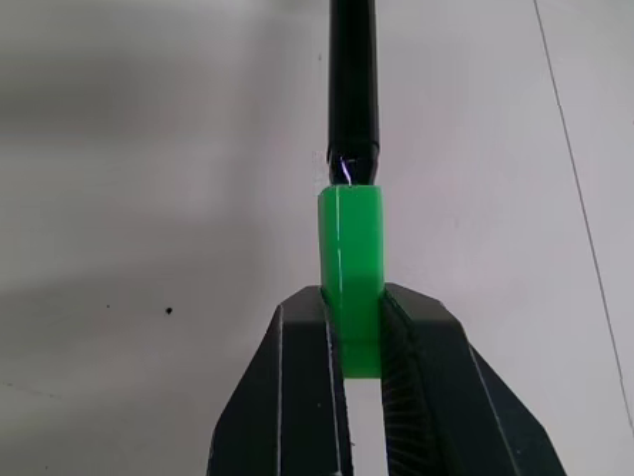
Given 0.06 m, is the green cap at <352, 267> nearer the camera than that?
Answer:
no
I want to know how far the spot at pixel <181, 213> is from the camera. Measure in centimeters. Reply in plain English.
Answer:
In this image, the depth of the spot at pixel <181, 213> is roughly 15.0 cm.
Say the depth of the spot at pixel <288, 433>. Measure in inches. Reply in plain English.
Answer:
The distance from the camera to the spot at pixel <288, 433> is 2.5 in.
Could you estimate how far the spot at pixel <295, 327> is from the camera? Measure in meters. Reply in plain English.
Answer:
In camera coordinates, the spot at pixel <295, 327> has a depth of 0.078 m.
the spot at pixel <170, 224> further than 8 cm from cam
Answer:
yes
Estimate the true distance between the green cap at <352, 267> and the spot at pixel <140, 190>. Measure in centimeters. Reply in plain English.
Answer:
The straight-line distance between the green cap at <352, 267> and the spot at pixel <140, 190> is 7.1 cm.
